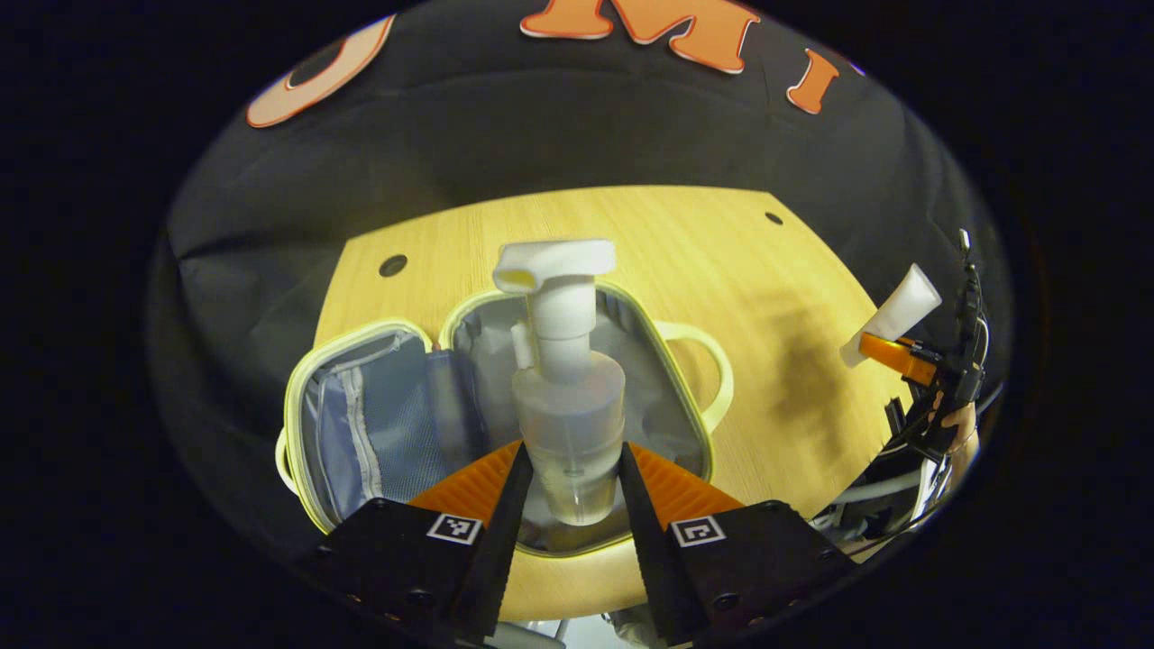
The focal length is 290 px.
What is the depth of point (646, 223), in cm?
50.6
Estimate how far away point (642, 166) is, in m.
0.498
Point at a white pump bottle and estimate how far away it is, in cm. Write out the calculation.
Location: (566, 377)
Opposite edges: (512, 387), (624, 378)
Span in pixels = √((624 - 512)² + (387 - 378)²) = 112 px
Physical span ≈ 4.2 cm
Depth = focal length · physical span / span in pixels = 290 · 4.2 / 112 = 10.9 cm
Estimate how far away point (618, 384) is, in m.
0.104
